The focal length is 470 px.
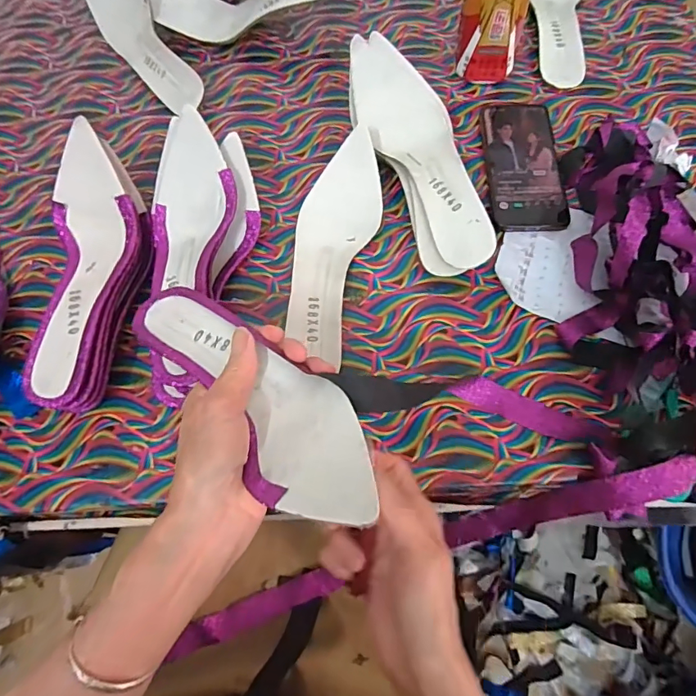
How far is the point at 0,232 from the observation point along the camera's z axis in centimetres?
50.8

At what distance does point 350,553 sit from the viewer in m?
0.325

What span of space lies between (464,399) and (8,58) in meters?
0.720

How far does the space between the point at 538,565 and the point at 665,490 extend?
2.355ft

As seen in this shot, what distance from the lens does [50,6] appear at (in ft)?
2.090

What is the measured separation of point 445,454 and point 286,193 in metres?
0.315

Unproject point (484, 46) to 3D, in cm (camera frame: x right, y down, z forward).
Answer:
(15.1, -33.4, 49.2)

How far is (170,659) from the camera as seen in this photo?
0.452m

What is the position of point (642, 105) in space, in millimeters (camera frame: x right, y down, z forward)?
(343, -283, 515)

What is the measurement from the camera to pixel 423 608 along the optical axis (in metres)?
0.282

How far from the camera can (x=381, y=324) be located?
44.7 cm

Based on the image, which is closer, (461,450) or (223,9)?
(461,450)

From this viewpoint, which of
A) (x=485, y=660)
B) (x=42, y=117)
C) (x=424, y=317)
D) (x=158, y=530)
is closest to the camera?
(x=158, y=530)

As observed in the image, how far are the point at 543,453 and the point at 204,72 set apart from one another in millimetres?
579

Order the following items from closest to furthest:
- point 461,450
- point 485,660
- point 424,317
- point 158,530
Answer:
point 158,530
point 461,450
point 424,317
point 485,660

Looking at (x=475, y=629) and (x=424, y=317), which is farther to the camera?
(x=475, y=629)

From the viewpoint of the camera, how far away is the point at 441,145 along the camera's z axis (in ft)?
1.504

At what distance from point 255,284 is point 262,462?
0.722ft

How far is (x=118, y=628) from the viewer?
283mm

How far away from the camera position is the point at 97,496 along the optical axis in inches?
16.41

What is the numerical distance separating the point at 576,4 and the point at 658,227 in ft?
1.190

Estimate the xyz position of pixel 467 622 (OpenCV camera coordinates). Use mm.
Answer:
(239, 539, 959)

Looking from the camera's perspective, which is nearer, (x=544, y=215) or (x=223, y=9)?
(x=544, y=215)
